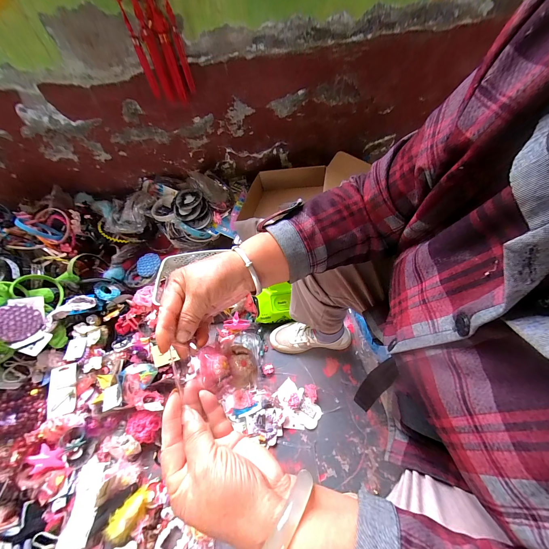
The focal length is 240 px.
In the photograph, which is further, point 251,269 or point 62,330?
point 62,330

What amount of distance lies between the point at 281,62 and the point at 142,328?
1018 mm

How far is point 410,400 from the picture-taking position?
301 mm

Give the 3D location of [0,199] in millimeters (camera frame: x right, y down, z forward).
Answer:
(-1223, -333, 1091)

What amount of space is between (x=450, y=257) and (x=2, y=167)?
1520mm

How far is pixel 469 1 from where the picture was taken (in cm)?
75.9

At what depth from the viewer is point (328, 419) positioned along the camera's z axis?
65.9 cm

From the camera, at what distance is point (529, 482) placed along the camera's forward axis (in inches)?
6.05

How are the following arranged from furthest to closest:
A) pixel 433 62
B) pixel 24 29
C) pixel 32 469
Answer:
1. pixel 433 62
2. pixel 24 29
3. pixel 32 469

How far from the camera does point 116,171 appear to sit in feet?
3.487

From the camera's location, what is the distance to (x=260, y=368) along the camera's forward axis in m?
0.733

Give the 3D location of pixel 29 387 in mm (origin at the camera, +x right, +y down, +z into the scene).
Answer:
(-694, 319, 693)

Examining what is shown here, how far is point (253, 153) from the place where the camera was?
1084mm

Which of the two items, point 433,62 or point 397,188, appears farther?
point 433,62

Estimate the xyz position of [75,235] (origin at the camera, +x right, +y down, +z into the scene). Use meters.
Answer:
(-0.737, -0.146, 0.906)

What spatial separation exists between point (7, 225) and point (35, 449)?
0.677m

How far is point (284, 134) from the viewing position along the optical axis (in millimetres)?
1037

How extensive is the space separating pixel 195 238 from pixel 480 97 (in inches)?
34.09

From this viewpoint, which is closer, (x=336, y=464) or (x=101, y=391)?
(x=336, y=464)

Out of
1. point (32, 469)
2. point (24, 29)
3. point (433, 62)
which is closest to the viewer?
point (32, 469)

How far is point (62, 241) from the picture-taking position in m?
0.882

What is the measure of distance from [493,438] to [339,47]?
1083 mm

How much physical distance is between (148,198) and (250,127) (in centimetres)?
49.9
